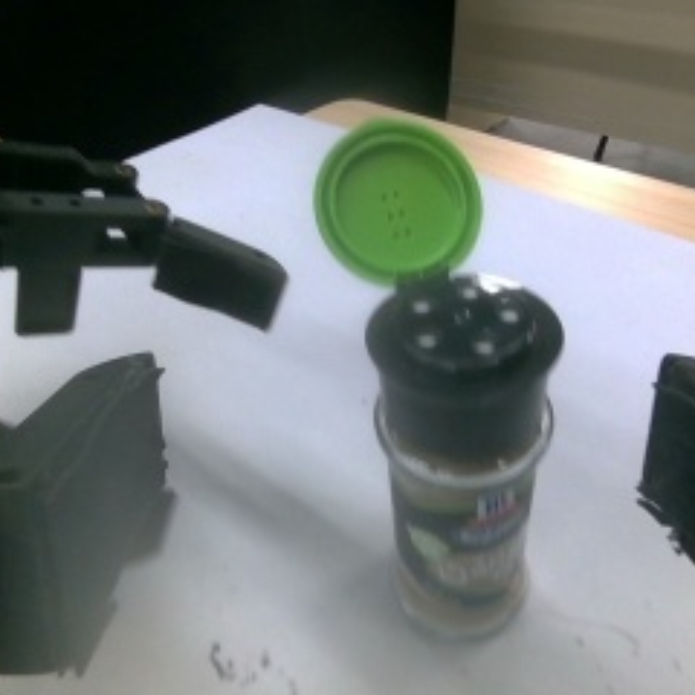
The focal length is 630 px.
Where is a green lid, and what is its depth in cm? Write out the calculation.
Position in the image: (401, 201)
Edges: (316, 217), (476, 177)
Size in the image = sqrt((476 - 316)^2 + (217 - 177)^2) = 165 px
True size: about 4.0 cm
Depth = focal length * true size / size in the image = 630 * 4.0 / 165 = 15.3 cm
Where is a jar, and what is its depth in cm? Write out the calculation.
Position in the image: (467, 464)
Edges: (381, 444), (536, 464)
Size in the image = sqrt((536 - 381)^2 + (464 - 444)^2) = 156 px
True size: about 3.5 cm
Depth = focal length * true size / size in the image = 630 * 3.5 / 156 = 14.1 cm
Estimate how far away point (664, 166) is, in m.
1.544
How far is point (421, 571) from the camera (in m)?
0.171
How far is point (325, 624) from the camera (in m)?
0.193
